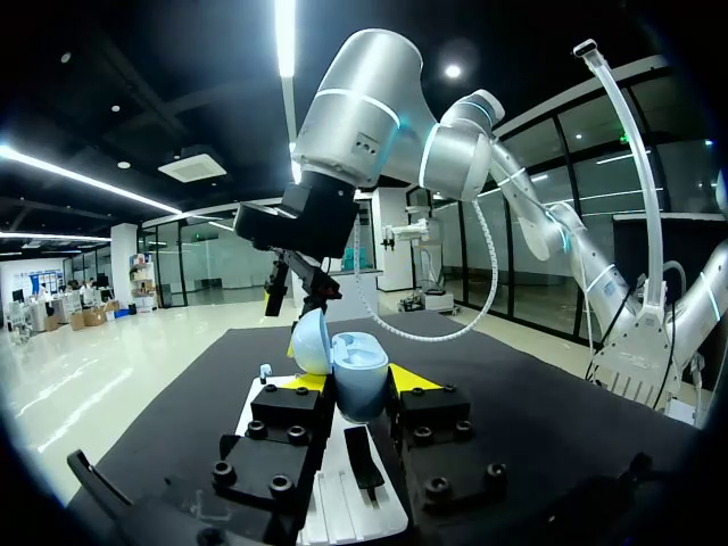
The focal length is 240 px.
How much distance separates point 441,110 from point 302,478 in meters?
3.182

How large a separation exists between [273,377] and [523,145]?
3087 mm

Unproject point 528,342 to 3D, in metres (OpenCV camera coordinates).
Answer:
(1.527, 0.627, 1.846)

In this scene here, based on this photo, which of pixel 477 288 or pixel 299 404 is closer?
pixel 299 404

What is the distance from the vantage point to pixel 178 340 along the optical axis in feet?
7.305

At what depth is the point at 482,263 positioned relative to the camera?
3.081 meters

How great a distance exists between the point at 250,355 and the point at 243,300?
4.584 m

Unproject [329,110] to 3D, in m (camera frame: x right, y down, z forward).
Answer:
(-0.034, -0.147, 0.174)

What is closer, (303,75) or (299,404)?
(299,404)

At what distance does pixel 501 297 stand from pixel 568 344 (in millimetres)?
1245

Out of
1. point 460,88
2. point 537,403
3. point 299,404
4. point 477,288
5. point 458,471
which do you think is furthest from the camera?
point 477,288

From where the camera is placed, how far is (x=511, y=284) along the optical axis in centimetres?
258.5

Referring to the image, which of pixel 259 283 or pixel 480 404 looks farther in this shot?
pixel 259 283

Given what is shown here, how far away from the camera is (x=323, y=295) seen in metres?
0.217

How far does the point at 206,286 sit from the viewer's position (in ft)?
14.360

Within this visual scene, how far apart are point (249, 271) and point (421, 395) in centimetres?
512.0

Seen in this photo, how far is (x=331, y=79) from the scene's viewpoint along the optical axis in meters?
0.171

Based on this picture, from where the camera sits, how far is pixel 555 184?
1864 millimetres

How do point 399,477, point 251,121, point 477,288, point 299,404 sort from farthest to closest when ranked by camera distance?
1. point 477,288
2. point 251,121
3. point 399,477
4. point 299,404

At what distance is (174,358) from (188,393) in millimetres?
2249

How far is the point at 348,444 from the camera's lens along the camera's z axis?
0.180 metres

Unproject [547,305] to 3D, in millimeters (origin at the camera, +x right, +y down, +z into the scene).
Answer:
(1962, 310, 2062)

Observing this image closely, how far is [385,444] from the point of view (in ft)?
0.695
